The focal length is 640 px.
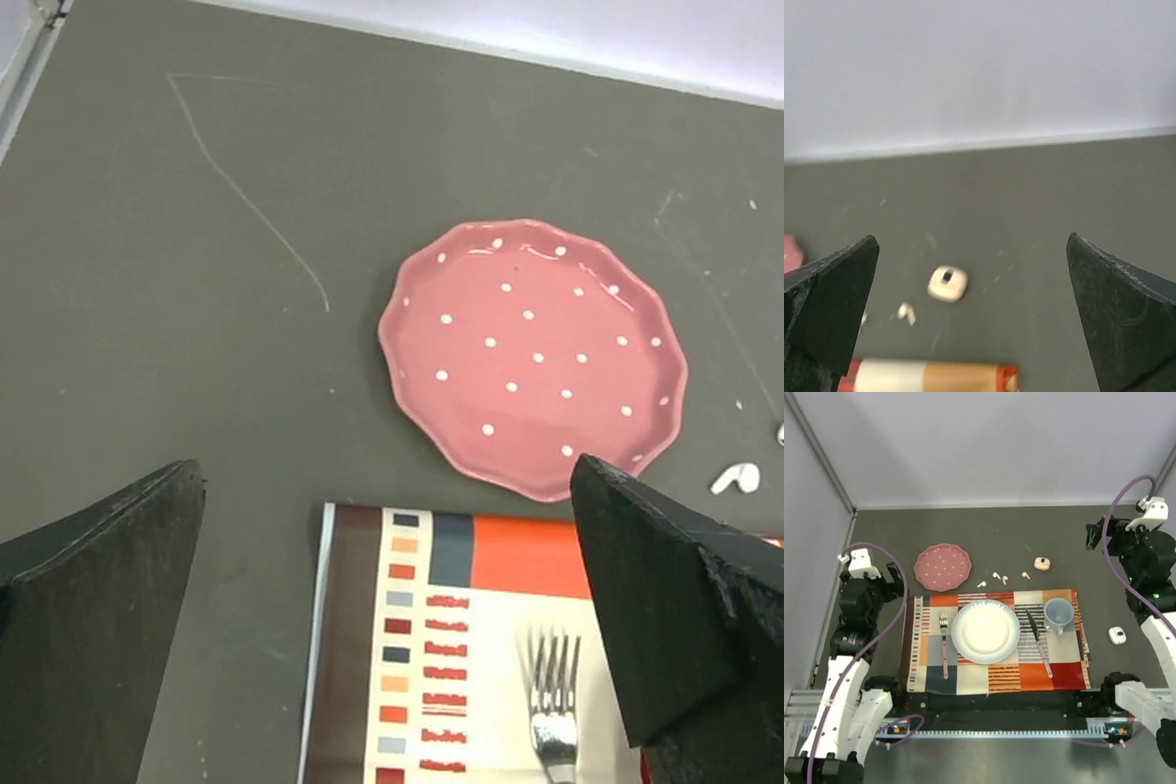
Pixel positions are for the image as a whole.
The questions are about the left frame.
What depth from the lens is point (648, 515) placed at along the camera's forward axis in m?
0.108

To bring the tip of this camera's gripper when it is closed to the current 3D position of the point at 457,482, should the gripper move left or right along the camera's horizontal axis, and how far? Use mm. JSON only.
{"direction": "right", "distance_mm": 40}

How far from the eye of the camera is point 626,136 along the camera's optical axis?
1.727 feet

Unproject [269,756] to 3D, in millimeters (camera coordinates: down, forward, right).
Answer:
(178, 307, -59)

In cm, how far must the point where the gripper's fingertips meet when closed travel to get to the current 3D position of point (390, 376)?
22.9

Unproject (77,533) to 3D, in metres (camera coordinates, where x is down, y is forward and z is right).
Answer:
(0.022, 0.097, -0.049)

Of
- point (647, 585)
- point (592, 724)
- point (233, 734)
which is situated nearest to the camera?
point (647, 585)

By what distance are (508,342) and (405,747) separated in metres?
0.241

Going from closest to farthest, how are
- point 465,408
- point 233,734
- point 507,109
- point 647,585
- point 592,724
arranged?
point 647,585 < point 233,734 < point 592,724 < point 465,408 < point 507,109

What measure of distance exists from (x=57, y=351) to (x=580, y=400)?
0.321 m

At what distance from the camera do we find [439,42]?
0.546 m

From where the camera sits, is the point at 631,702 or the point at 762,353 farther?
the point at 762,353

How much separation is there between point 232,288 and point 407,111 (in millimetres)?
213

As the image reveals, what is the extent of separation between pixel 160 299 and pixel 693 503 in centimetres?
35.6

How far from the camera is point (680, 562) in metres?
0.095

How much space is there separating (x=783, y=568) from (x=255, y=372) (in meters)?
0.334

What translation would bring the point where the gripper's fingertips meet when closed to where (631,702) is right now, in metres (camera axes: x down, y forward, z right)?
(0.037, -0.035, 0.045)

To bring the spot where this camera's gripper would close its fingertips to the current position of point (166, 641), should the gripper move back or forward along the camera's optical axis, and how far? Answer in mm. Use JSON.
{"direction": "back", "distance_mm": 23}

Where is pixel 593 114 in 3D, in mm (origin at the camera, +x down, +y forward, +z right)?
(-232, 532, 168)

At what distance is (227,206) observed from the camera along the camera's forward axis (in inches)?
17.26

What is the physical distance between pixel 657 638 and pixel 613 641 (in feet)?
0.071

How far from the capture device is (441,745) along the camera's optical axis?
1.042ft

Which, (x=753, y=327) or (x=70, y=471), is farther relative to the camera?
(x=753, y=327)

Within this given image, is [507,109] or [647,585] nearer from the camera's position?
[647,585]

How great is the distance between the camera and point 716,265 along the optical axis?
48.1 cm

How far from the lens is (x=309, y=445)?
37.5cm

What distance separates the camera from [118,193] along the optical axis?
0.430 m
